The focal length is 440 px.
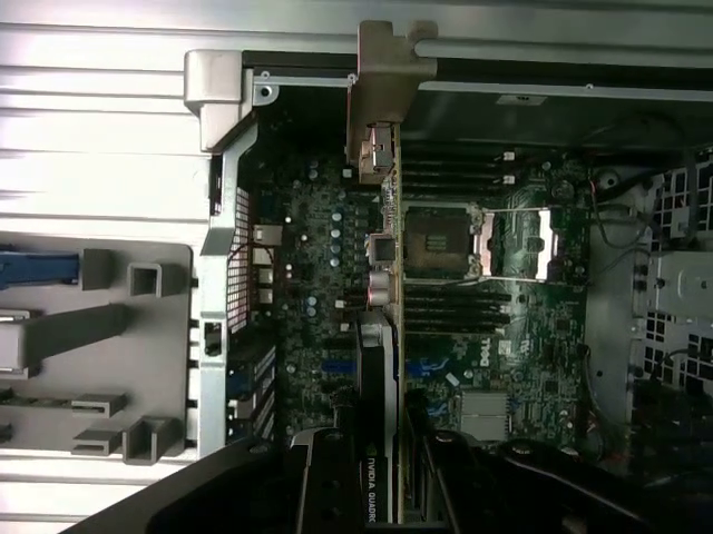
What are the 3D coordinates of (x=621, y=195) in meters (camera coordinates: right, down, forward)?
(0.255, -0.074, 0.417)

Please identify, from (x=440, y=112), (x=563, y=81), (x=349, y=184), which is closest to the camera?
(x=563, y=81)

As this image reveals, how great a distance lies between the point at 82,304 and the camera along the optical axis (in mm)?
419

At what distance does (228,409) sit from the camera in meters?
0.299

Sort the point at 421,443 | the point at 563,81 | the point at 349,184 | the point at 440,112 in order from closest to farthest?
the point at 421,443, the point at 563,81, the point at 440,112, the point at 349,184

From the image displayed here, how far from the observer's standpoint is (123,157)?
421 mm

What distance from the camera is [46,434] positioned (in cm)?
42.5

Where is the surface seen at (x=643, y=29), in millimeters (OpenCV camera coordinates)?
(281, -238, 423)

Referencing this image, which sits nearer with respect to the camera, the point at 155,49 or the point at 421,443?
the point at 421,443

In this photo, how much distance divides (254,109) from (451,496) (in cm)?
23.7

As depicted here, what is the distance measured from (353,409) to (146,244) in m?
0.356

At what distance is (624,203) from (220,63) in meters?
0.381

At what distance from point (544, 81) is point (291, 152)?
0.735 feet

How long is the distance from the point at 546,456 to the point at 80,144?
47.8 centimetres

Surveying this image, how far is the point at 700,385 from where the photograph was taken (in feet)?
1.147

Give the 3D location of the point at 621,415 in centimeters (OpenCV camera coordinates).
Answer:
(25.6, 13.8, 41.8)

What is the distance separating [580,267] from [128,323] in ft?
1.418

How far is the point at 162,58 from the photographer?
1.366 feet

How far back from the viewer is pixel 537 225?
399mm

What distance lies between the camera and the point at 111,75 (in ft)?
1.371

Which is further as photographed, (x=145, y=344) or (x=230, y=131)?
(x=145, y=344)

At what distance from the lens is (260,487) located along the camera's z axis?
0.095 meters

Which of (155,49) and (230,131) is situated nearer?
(230,131)
